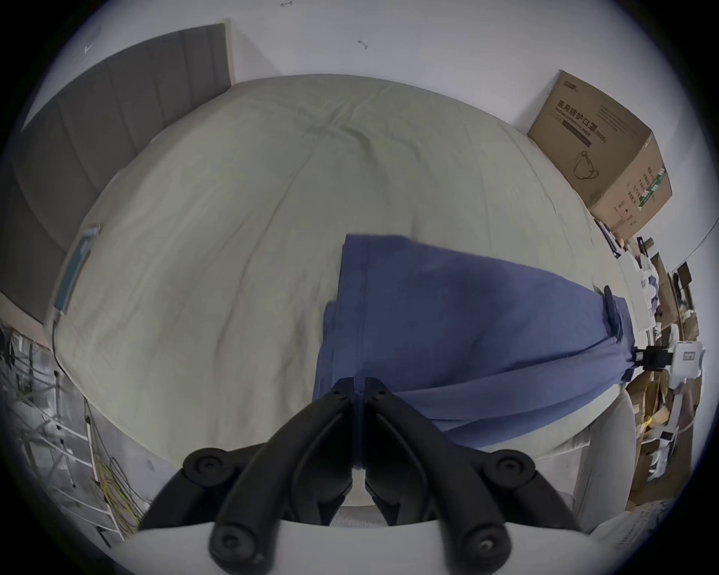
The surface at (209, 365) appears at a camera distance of 126 millimetres.
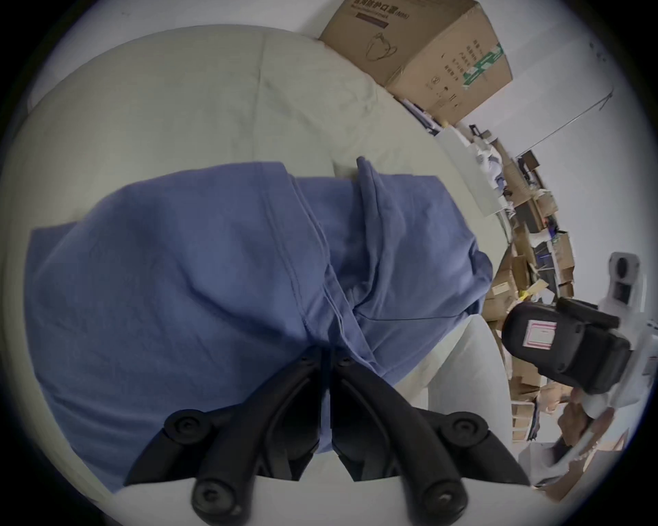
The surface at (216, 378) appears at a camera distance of 85 millimetres.
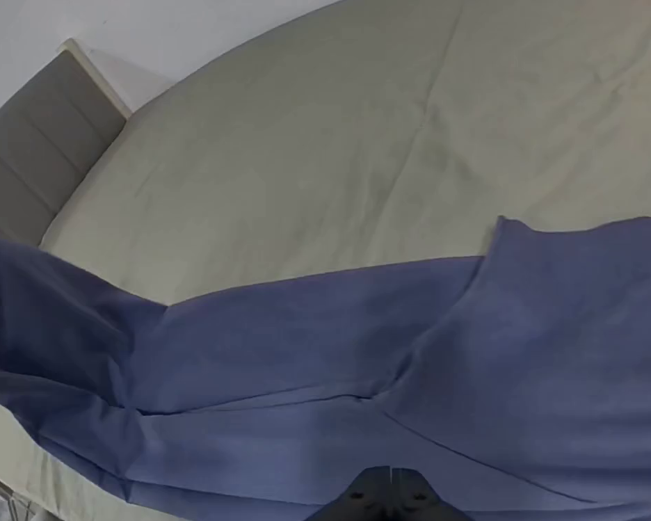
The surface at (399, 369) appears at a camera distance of 210 millimetres.
